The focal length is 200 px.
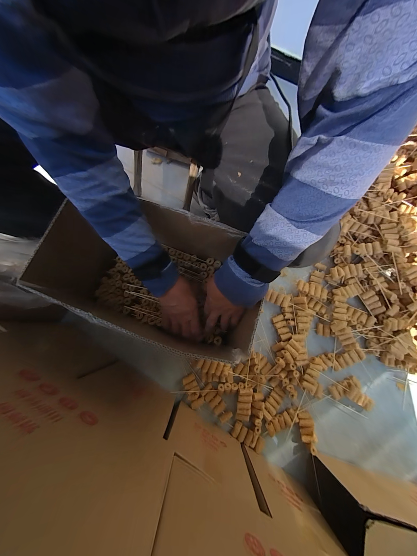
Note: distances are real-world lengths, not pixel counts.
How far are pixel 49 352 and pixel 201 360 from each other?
372 millimetres

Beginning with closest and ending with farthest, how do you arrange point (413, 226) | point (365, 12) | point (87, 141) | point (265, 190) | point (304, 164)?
1. point (365, 12)
2. point (304, 164)
3. point (87, 141)
4. point (265, 190)
5. point (413, 226)

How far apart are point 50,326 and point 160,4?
1.987ft

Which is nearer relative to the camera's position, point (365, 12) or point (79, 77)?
point (365, 12)

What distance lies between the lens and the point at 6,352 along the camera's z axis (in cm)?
37.1

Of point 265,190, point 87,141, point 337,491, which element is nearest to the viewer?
point 87,141

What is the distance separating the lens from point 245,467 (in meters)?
0.435

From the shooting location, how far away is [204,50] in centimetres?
24.4

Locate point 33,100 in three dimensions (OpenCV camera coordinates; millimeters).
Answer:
(-169, -173, 192)

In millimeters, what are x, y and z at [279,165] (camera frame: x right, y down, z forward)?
(115, -182, 318)

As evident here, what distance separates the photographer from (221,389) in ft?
1.799

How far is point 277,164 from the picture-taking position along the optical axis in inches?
12.53

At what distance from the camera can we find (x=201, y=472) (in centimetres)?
35.1

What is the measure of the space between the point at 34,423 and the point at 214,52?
19.42 inches

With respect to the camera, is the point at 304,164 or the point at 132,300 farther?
the point at 132,300

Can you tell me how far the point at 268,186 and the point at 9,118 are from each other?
325mm

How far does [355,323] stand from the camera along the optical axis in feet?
1.985

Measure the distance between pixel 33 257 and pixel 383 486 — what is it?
0.914m

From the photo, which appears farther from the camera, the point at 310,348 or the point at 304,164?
the point at 310,348

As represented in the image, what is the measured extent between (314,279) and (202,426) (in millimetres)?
547

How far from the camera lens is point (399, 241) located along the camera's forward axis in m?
0.583

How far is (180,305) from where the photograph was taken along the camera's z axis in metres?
0.389

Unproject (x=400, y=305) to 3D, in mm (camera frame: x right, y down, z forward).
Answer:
(582, 82, 599)
